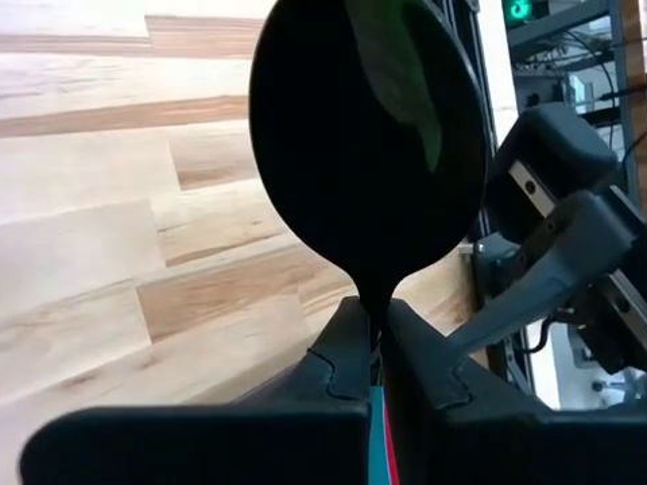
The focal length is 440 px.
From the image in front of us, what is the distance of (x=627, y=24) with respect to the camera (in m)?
1.160

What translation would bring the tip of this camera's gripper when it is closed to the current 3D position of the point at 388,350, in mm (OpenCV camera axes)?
(-2, 1, -23)

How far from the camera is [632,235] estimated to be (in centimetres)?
16.4

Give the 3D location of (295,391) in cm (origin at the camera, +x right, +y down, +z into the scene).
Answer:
(-0.4, 2.1, 6.2)

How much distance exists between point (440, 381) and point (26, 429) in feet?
0.841

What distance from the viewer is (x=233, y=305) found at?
317 mm

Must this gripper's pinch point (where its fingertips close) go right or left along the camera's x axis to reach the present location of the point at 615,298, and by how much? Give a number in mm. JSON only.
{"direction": "right", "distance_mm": 102}

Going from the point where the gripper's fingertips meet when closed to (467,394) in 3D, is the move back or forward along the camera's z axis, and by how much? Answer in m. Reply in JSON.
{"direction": "back", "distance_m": 0.048}

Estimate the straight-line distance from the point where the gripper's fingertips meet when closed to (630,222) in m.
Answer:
0.120

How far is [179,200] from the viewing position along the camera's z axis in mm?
294

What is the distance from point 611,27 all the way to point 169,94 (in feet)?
4.556

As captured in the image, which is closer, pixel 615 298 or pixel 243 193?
pixel 615 298

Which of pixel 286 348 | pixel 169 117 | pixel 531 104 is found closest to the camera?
pixel 169 117

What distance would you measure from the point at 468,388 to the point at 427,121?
0.171ft

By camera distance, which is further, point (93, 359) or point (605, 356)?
point (93, 359)

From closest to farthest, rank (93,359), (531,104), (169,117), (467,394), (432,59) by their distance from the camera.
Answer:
(467,394), (432,59), (93,359), (169,117), (531,104)

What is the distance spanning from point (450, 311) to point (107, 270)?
36.0 centimetres

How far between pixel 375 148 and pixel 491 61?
55.3 centimetres

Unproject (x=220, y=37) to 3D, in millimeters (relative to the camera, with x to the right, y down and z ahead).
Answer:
(-74, -148, 318)

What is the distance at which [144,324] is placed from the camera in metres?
0.277

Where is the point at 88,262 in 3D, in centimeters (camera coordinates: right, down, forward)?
(-13.6, 1.1, 25.8)

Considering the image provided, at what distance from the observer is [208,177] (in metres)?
0.309

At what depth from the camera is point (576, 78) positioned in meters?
2.378

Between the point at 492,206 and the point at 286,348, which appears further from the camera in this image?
the point at 286,348

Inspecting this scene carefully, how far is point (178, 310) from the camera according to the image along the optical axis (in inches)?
11.46

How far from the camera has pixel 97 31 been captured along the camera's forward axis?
0.873 feet

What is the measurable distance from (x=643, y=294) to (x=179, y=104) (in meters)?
0.282
